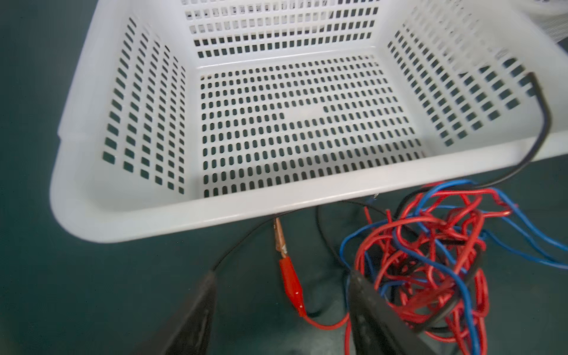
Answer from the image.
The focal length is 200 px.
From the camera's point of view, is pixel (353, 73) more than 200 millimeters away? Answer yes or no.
Yes
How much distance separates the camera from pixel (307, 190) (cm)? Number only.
10.5
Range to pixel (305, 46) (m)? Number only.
0.277
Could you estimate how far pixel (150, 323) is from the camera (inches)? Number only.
6.5
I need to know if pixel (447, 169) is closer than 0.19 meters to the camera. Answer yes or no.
Yes
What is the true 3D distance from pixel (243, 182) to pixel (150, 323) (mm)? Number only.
136
